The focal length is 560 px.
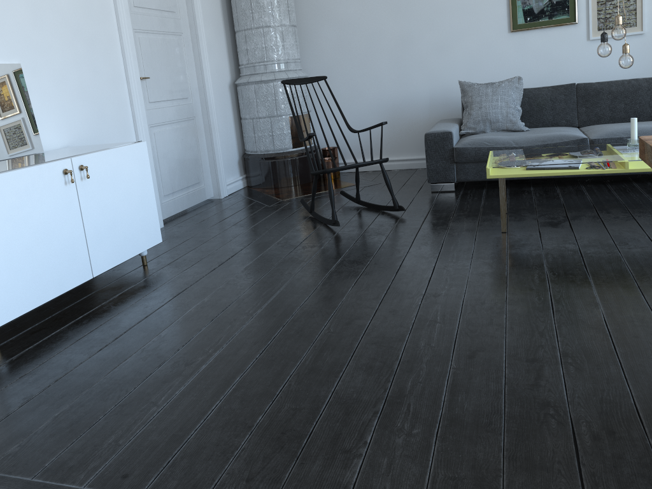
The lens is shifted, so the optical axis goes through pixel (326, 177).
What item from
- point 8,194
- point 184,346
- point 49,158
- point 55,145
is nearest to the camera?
point 184,346

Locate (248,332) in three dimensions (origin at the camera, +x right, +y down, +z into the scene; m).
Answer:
(-0.32, 0.63, 2.27)

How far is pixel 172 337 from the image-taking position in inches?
90.7

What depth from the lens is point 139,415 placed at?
1764 mm

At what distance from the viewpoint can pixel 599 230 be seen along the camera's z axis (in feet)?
10.1

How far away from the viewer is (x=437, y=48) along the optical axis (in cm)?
534

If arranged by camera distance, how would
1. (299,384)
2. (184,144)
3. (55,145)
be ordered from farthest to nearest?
(184,144), (55,145), (299,384)

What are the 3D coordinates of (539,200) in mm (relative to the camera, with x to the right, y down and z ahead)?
(1476, 156, 3873)

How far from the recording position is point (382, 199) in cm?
441

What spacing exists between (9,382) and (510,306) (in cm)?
194

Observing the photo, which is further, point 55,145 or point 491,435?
point 55,145

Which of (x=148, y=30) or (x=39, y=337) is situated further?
(x=148, y=30)

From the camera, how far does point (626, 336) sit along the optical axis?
75.9 inches

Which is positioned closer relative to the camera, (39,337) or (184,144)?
(39,337)

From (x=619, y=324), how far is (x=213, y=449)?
1.46m

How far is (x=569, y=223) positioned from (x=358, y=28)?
3.02m

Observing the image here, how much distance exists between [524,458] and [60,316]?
2.18 m

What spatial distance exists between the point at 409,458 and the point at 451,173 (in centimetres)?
312

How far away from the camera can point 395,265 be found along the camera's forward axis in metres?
2.88

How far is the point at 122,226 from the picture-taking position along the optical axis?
3043 mm

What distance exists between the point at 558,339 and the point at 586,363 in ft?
0.55

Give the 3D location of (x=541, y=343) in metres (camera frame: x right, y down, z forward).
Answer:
(0.75, 0.57, 1.94)

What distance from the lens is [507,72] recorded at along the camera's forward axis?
518cm
